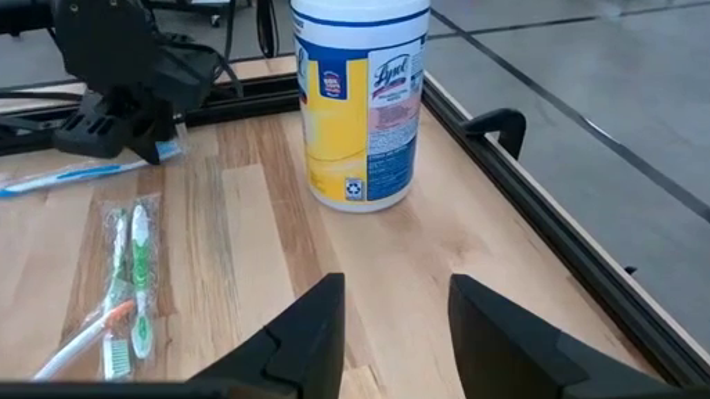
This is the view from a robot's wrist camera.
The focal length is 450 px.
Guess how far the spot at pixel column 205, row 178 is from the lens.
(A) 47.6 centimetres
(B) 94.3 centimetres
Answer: A
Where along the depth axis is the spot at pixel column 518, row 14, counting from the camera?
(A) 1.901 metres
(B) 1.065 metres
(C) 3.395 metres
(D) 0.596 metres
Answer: C
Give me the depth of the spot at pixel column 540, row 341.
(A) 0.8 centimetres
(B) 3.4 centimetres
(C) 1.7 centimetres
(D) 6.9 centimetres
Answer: D
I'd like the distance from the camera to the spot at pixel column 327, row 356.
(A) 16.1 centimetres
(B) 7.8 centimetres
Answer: B
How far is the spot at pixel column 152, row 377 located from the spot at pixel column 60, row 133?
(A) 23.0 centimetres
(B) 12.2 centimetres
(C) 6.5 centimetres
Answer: A
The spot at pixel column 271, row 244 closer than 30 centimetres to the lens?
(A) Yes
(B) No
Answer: B
